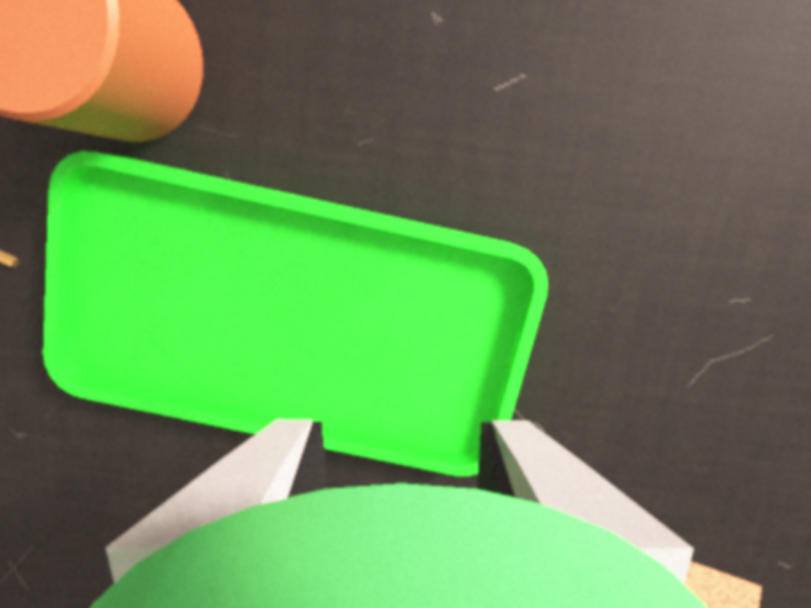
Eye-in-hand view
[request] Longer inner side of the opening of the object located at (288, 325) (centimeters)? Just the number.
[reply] 14.5
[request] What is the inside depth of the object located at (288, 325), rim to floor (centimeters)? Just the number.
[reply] 0.8
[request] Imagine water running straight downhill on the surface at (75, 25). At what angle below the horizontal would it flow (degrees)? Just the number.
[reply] 0
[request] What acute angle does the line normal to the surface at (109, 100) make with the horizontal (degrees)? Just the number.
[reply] 0
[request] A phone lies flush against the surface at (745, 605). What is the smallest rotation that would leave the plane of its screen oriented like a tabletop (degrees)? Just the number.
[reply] 28
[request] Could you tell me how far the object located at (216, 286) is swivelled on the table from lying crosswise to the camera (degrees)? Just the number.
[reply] 12
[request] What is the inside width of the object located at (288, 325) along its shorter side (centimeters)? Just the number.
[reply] 7.1
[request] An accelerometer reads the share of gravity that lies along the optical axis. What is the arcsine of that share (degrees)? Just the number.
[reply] 78
